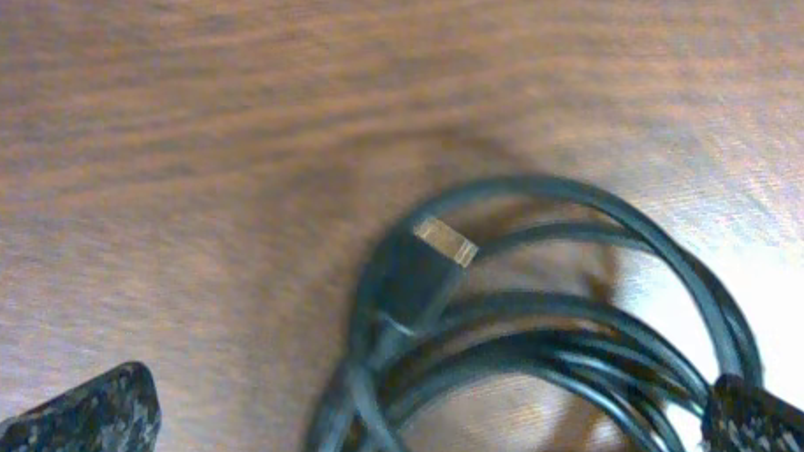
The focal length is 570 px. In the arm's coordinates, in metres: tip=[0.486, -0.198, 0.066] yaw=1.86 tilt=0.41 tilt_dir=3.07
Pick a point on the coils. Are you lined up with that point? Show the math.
Coils: at (530, 342)
Where the gripper would land: (405, 304)
Error right in the picture ≈ 0.038 m
Error up in the picture ≈ -0.013 m
Picture right, in the arm's axes = (cos(yaw), sin(yaw)) = (cos(1.86), sin(1.86)) = (-0.285, 0.958)
Picture up, in the arm's axes = (-sin(yaw), cos(yaw)) = (-0.958, -0.285)
Move = error right · picture right + error up · picture up = 0.038 · (-0.285, 0.958) + (-0.013) · (-0.958, -0.285) = (0.002, 0.040) m
Goal = tip + move = (0.486, -0.198) + (0.002, 0.040) = (0.488, -0.158) m
Length of the move = √(0.002² + 0.040²) = 0.040 m
Lined up (within 0.02 m)? 0.040 ≥ 0.02, so no
